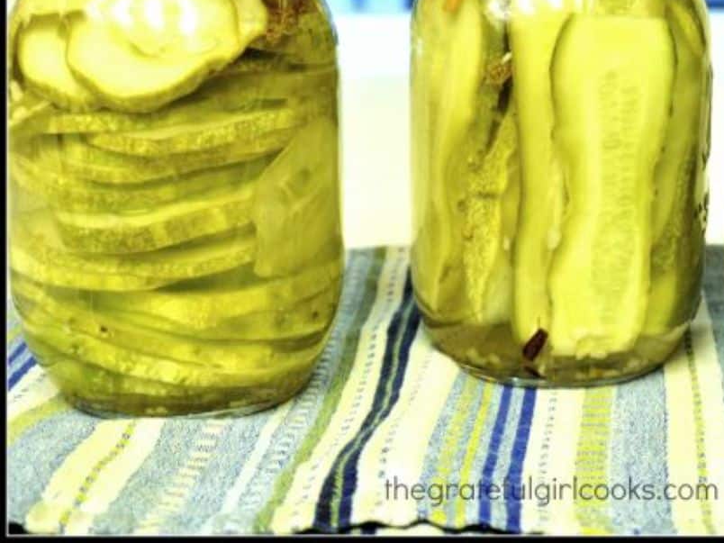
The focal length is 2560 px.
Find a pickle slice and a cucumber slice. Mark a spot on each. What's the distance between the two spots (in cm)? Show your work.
Pickle slice: pixel (606, 176), depth ≈ 63.0 cm
Cucumber slice: pixel (533, 96), depth ≈ 62.4 cm
Offset across the image ≈ 2.7 cm
Depth offset = 63.0 − 62.4 = 0.6 cm
Total distance = √(offset across the image² + depth offset²) = √(2.7² + 0.6²) = 2.8 cm
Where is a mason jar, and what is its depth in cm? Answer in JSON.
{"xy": [172, 132], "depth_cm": 60.0}
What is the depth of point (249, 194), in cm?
61.3
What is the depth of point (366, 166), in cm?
84.6
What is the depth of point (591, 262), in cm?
63.6
